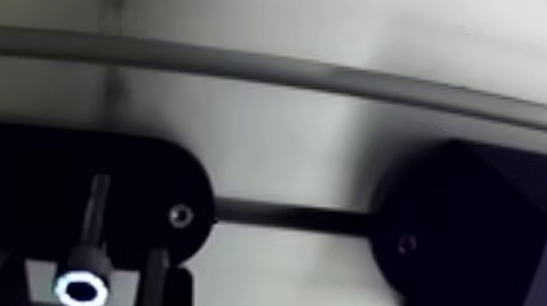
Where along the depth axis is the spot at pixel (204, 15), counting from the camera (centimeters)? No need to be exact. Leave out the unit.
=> 20
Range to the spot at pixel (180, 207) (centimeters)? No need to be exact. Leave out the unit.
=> 21
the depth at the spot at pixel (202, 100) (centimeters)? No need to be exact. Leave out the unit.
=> 21
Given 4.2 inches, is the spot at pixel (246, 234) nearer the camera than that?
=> Nope.
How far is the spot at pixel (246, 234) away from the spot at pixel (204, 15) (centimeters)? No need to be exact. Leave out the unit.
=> 8
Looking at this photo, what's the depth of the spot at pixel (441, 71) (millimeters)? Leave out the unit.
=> 214
